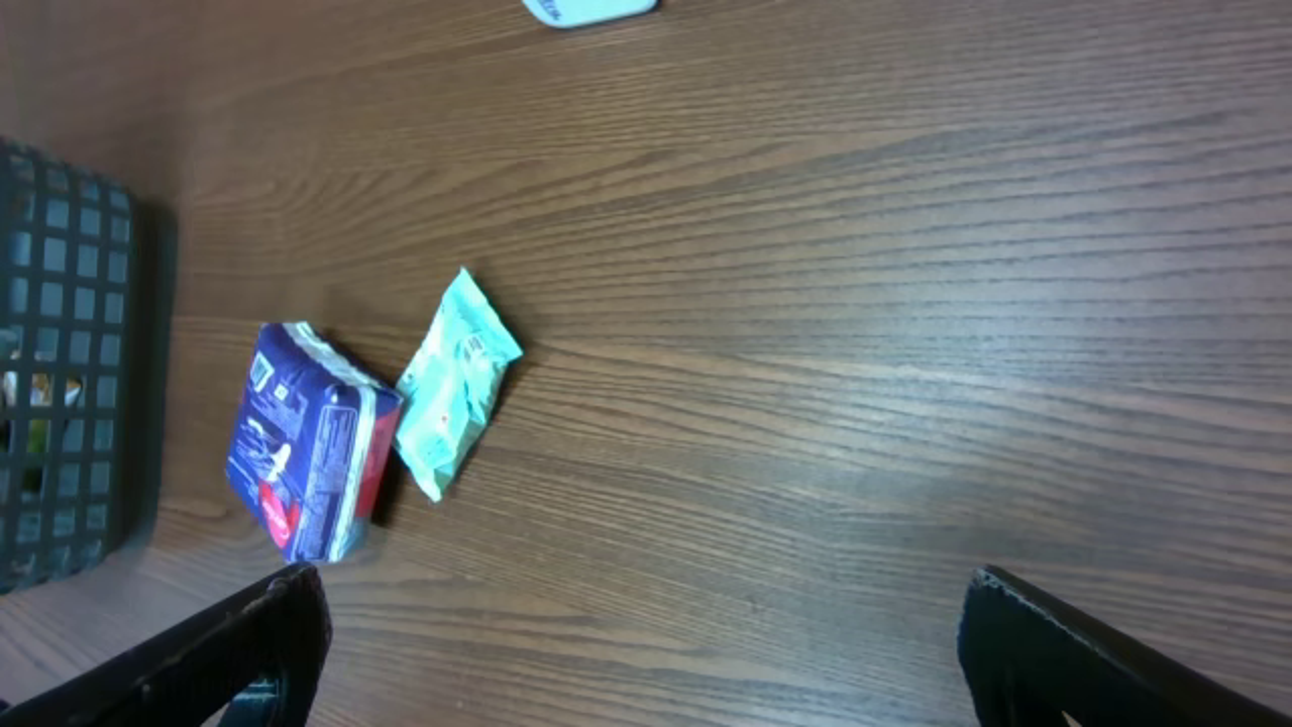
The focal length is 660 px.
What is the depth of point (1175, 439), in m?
0.276
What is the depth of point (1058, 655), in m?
0.073
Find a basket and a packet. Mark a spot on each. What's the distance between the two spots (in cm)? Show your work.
Basket: at (83, 305), depth ≈ 54.2 cm
Packet: at (451, 380), depth ≈ 42.0 cm
Difference across the image ≈ 34.9 cm
Depth difference = 54.2 - 42.0 = 12.2 cm
Total distance = √(difference across the image² + depth difference²) = √(34.9² + 12.2²) = 37.0 cm
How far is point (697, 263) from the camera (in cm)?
38.1
